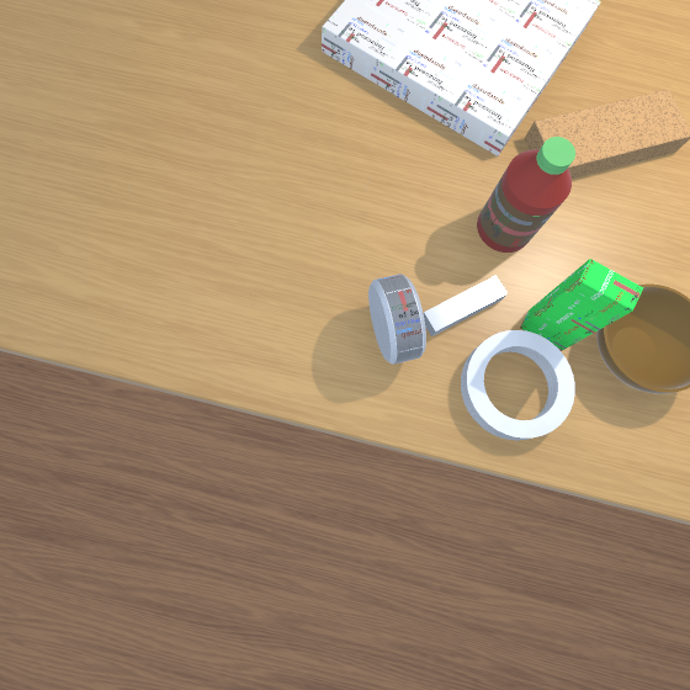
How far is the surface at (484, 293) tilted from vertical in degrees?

90

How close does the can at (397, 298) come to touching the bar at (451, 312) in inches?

0.7

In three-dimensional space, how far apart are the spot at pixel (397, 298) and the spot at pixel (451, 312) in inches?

3.7

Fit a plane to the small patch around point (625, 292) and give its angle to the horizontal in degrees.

0

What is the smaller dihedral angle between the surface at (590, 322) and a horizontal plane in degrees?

90

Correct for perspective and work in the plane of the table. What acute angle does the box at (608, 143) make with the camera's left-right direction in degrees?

17

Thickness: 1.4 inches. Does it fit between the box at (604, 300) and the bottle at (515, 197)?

yes

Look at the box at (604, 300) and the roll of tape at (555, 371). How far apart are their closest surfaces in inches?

0.3

